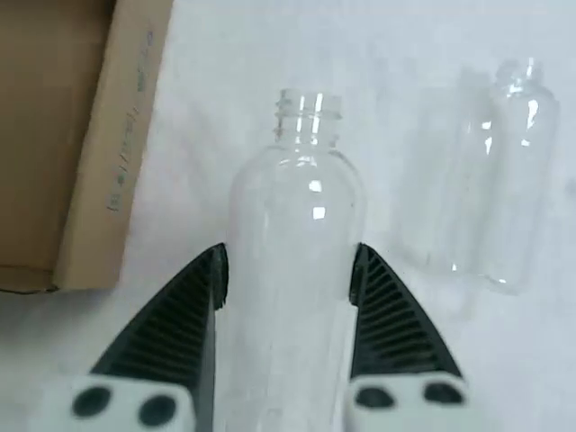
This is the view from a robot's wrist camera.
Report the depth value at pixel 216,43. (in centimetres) 21.9 cm
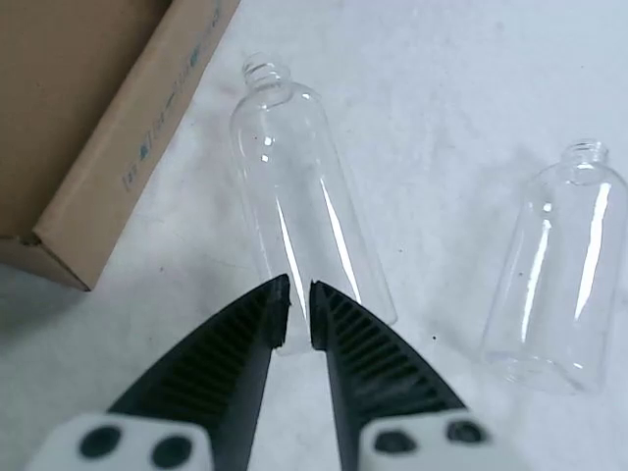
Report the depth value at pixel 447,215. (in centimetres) 20.9 cm
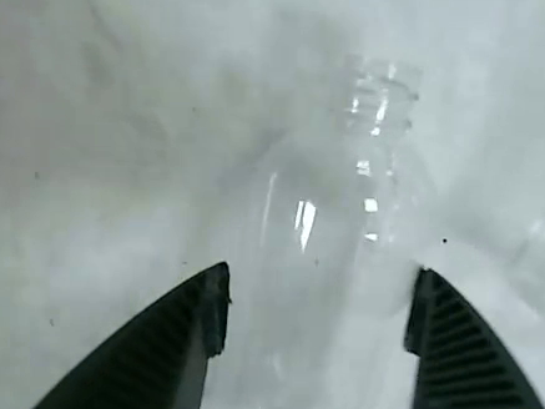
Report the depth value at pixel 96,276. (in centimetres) 15.6 cm
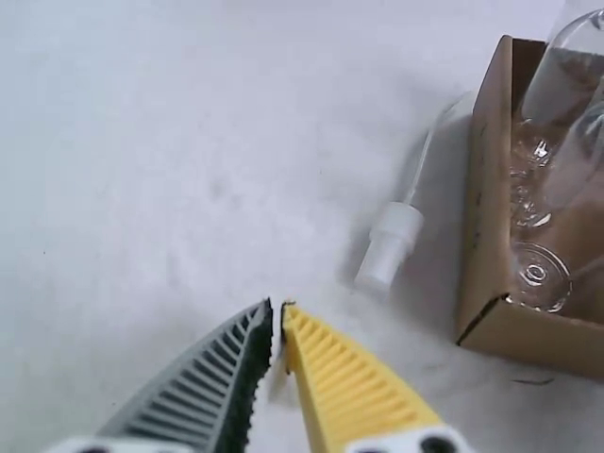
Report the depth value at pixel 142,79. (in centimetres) 28.2 cm
